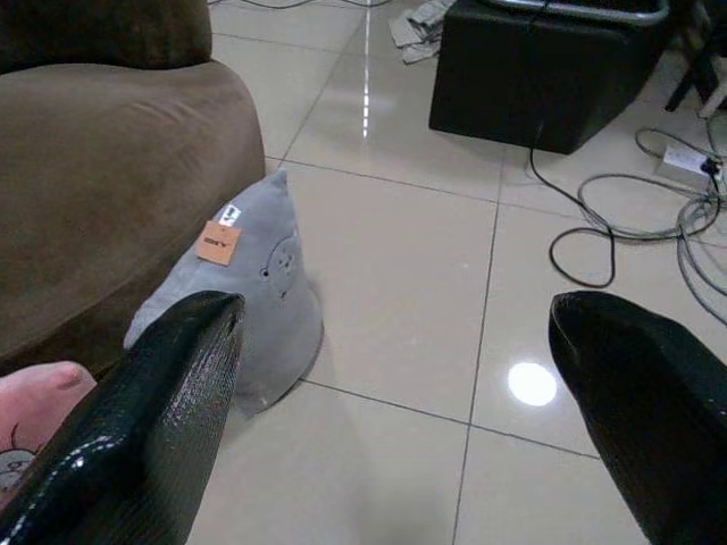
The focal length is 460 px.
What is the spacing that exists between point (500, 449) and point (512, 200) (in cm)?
57.4

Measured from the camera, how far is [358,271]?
3.155 ft

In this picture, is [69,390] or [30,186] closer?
[69,390]

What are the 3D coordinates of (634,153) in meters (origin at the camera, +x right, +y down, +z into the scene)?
(0.696, -0.291, 1.175)

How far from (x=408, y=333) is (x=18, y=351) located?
595 millimetres

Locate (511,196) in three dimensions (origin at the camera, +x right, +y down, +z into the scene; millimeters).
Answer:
(354, -167, 1089)

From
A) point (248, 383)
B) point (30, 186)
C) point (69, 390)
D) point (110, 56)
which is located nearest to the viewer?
point (69, 390)

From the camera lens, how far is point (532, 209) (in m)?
1.063

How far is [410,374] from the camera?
32.75 inches

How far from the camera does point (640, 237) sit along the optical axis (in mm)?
1011

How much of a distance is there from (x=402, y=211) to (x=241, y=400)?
556 millimetres

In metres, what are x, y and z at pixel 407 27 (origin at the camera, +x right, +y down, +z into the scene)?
(0.150, -0.790, 1.518)

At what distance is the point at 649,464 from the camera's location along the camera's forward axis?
73mm

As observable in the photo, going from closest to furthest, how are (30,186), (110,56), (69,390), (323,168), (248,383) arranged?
(69,390) < (30,186) < (248,383) < (110,56) < (323,168)

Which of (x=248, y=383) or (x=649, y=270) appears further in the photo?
(x=649, y=270)

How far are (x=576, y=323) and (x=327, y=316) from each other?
0.819m

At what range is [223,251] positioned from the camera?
1.736ft

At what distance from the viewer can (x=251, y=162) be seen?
0.734 metres

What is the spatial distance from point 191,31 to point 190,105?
15.4cm

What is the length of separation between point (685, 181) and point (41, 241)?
4.231ft

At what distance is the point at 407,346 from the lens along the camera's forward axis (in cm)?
86.3

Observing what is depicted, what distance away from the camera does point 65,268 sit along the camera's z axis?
522 mm

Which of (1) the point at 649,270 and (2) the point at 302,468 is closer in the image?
(2) the point at 302,468
